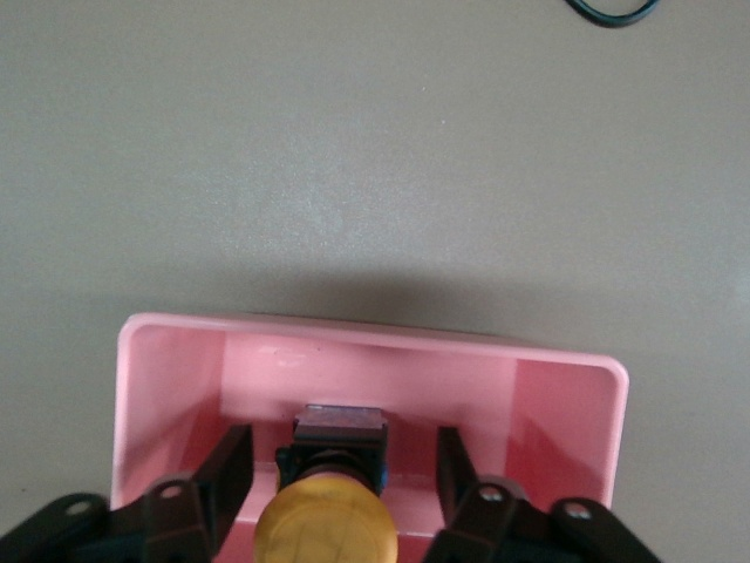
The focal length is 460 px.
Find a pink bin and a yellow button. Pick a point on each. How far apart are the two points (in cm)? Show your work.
Pink bin: pixel (537, 413), depth ~ 17.7 cm
Yellow button: pixel (326, 519), depth ~ 11.8 cm
Offset across the image ~ 7.7 cm
Depth offset = 17.7 - 11.8 = 5.9 cm
Total distance = sqrt(offset across the image**2 + depth offset**2) = sqrt(7.7**2 + 5.9**2) = 9.7 cm
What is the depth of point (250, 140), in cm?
19.0
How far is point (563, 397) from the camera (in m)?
0.161
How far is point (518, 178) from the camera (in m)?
0.194
